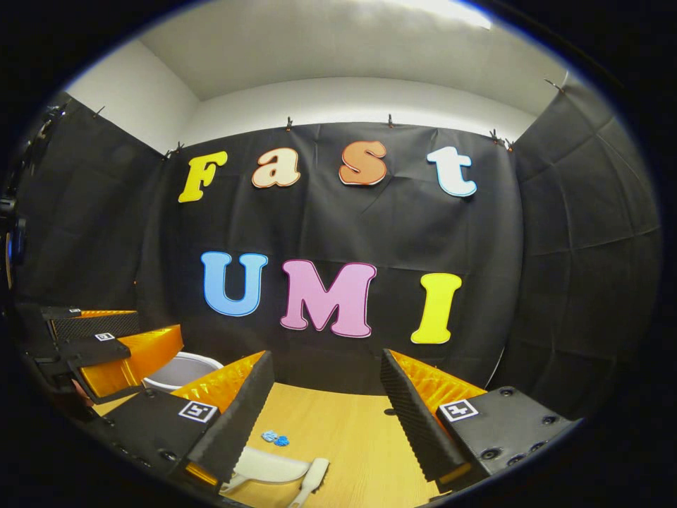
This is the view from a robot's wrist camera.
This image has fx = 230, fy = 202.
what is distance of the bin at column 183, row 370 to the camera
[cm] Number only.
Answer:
44.3
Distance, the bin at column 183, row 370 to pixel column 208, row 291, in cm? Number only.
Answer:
43.9
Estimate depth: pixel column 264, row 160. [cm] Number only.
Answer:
101.9
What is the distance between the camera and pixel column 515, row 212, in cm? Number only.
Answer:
88.4
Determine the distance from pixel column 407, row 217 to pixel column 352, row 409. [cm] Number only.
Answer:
84.7
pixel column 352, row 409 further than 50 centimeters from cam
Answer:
Yes.
